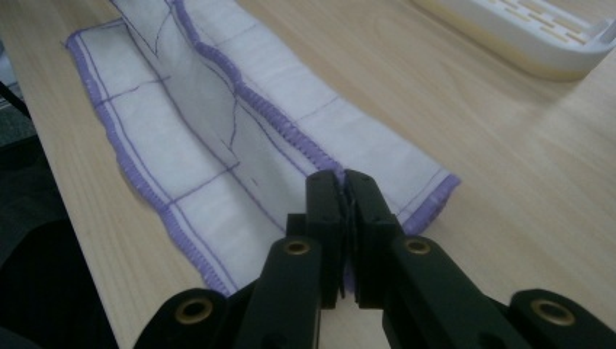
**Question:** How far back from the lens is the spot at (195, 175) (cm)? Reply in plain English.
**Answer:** That's 17.7 centimetres.

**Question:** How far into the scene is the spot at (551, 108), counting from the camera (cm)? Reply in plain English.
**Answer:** 21.3 centimetres from the camera.

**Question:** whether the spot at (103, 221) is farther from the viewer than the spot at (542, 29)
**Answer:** No.

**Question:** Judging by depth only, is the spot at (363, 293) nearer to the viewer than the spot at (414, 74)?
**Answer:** Yes.

